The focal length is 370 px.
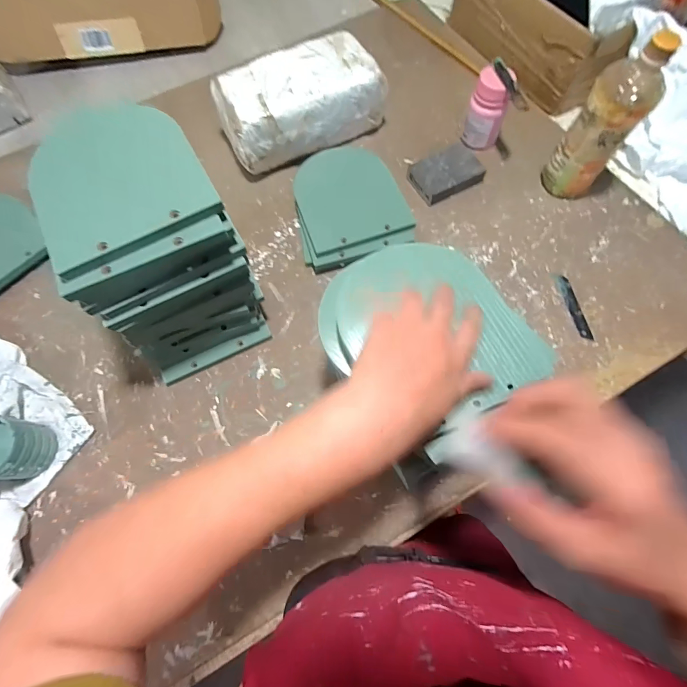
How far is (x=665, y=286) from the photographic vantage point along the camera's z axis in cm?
51.2

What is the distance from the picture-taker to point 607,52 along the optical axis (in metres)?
0.569

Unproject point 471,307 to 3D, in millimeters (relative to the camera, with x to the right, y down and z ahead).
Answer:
(106, -30, 305)

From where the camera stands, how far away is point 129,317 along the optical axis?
35.7 centimetres

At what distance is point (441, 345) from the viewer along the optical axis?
0.258 meters

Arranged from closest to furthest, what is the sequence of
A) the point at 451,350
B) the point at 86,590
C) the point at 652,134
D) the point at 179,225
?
the point at 86,590, the point at 451,350, the point at 179,225, the point at 652,134

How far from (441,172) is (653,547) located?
0.534 metres

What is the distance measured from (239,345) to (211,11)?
67.6 centimetres

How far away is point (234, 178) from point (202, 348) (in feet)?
1.039

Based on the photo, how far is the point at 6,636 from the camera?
17.9cm

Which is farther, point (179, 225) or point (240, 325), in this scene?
point (240, 325)

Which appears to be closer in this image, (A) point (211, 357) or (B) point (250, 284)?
(B) point (250, 284)

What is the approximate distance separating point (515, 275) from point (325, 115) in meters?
0.371

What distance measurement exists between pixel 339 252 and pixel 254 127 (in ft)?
0.701

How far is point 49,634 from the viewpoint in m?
0.174

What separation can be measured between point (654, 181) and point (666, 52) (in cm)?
25.9

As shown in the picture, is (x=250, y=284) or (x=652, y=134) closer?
(x=250, y=284)

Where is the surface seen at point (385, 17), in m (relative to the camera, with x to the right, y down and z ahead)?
(0.084, -0.656, 0.742)

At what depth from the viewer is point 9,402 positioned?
0.454 m

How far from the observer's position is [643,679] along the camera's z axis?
0.627 feet

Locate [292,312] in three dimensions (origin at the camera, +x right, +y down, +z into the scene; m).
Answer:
(-0.072, -0.044, 0.518)

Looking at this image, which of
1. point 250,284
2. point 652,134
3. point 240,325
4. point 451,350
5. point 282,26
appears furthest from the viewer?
point 282,26

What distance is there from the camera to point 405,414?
0.228 m
